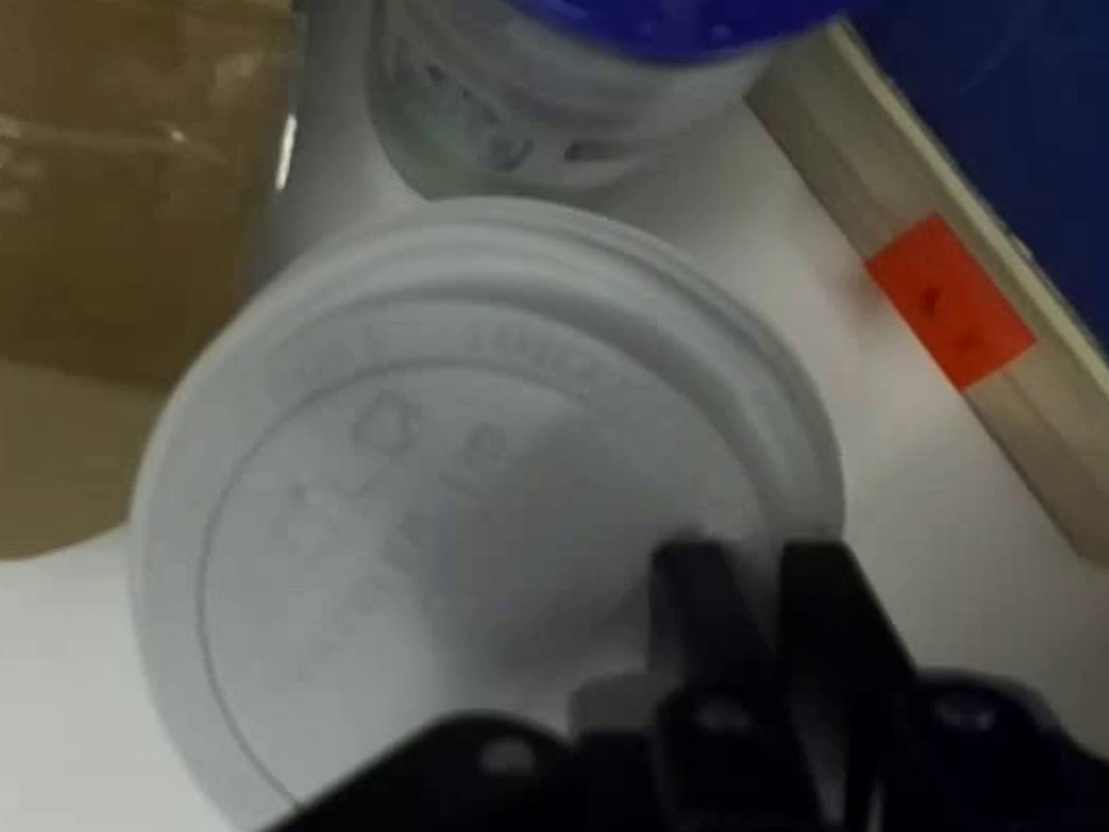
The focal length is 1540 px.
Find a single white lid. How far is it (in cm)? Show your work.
Pixel: (416, 515)
Edge pixels: (143, 667), (731, 300)
Apparent span = √((731 - 143)² + (667 - 300)²) = 693 px
Real span ≈ 8.2 cm
Distance = focal length · real span / apparent span = 1540 · 8.2 / 693 = 18.2 cm
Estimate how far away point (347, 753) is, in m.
0.185
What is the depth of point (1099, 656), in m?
0.275
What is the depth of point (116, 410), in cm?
20.7
